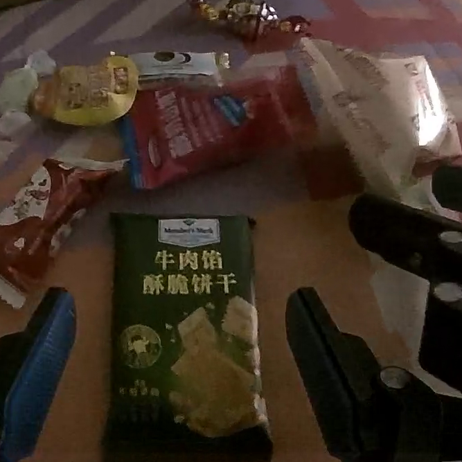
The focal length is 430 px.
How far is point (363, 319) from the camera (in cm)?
14.0
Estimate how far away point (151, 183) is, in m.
0.154
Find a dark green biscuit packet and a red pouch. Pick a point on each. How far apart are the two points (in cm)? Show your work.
Dark green biscuit packet: at (187, 405), depth ≈ 11.7 cm
Red pouch: at (179, 130), depth ≈ 16.1 cm
Difference in the image plane ≈ 8.7 cm
Depth difference = 16.1 − 11.7 = 4.4 cm
Distance = √(difference in the image plane² + depth difference²) = √(8.7² + 4.4²) = 9.7 cm
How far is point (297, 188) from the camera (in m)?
0.168
